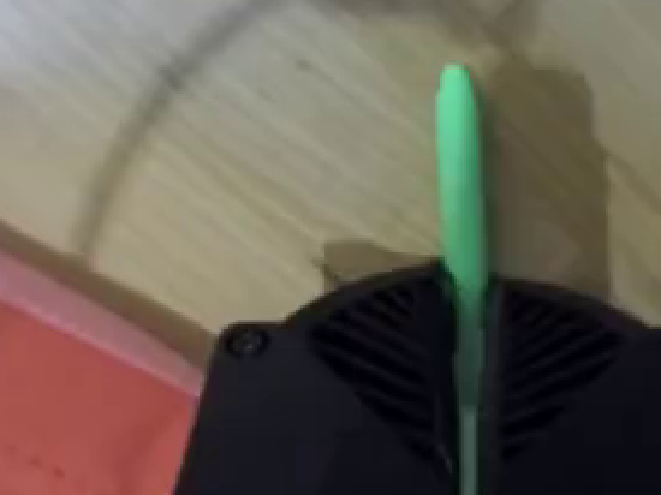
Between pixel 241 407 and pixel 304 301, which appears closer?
pixel 241 407

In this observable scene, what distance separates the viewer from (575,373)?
160mm

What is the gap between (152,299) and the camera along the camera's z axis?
221 mm

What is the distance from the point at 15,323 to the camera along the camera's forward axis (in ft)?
0.642

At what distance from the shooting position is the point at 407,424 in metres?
0.152

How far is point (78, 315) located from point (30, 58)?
0.060 m

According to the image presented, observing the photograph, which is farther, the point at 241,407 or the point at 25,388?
the point at 25,388

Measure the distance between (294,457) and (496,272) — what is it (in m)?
0.086

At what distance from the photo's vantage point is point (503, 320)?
173 millimetres

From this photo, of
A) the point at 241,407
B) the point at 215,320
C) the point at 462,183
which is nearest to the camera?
the point at 241,407

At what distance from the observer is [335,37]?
0.198 meters

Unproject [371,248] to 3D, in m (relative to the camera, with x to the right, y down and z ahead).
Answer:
(0.010, 0.000, 0.210)

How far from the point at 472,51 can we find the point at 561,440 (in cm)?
9.3

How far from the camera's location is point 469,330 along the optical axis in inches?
7.22

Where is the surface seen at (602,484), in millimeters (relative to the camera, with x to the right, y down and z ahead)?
(41, 36, 131)

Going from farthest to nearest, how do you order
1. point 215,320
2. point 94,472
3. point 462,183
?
point 215,320
point 462,183
point 94,472

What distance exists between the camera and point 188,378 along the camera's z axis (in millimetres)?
207

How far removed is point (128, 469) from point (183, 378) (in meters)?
0.029

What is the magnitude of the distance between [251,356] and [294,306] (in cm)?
5.4

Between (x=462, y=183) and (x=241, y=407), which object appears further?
(x=462, y=183)

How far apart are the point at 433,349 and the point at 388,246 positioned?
4.7cm

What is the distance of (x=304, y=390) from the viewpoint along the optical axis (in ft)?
0.502

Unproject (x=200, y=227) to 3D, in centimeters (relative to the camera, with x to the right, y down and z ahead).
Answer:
(-3.0, -0.5, 21.5)
